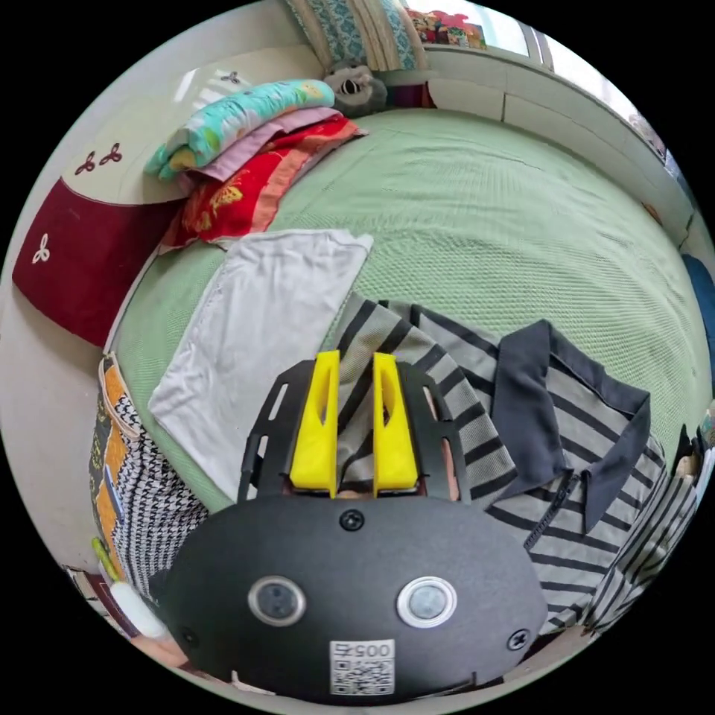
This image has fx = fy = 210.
Query: From the camera's point of view, is the green bed cover at pixel 484,201 more than 0.2 metres away?
Result: yep
Query: How far is the surface at 188,416 from me, looking through this camera?
Result: about 0.264 metres
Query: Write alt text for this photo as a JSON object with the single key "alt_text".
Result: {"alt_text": "Fisheye view of a black gripper with yellow fingers over clothes laid out on a bed"}
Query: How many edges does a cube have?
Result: 12 edges
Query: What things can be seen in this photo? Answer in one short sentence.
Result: A black gripper with yellow fingers, a striped shirt, a white garment, folded bedding and a grey plush toy are in view on or around a bed.
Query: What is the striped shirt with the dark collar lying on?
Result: The green bed cover
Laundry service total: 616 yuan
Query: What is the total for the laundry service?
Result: 616 yuan
Query: please estimate depth for the surface at 189,434
Result: about 0.256 metres
